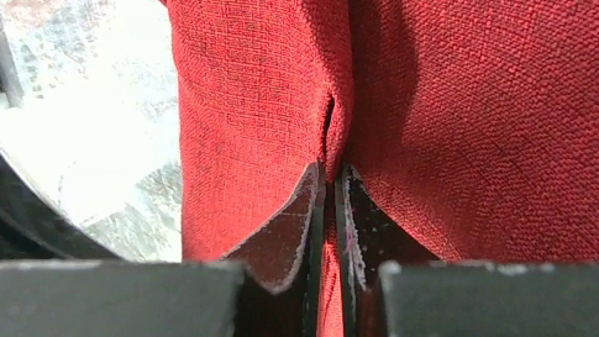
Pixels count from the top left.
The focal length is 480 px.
The Euclidean distance from the gripper fingertips to the cloth at x=484, y=22 is 7.2cm.
